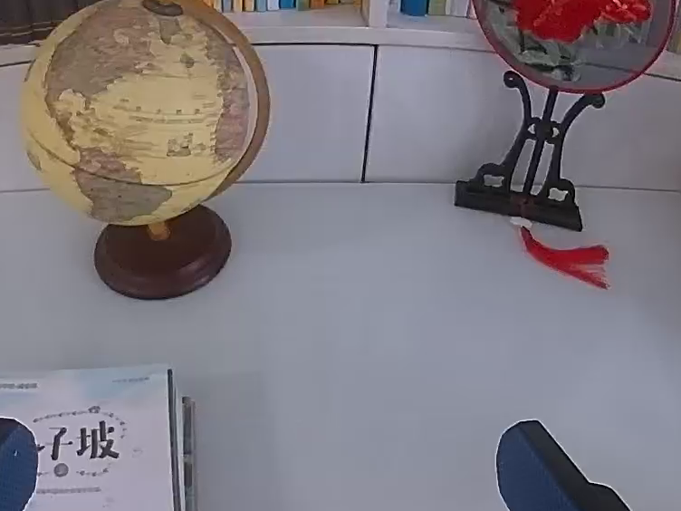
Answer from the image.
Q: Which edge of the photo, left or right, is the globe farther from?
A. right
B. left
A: A
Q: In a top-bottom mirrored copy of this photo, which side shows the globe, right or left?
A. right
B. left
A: B
